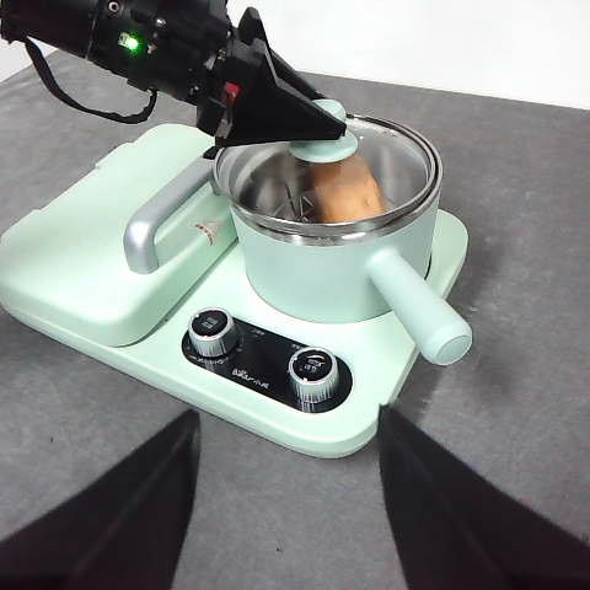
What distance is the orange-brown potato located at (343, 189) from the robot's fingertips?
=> 11.6 inches.
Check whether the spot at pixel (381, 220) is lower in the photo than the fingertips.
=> No.
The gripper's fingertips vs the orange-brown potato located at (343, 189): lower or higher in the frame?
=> Lower.
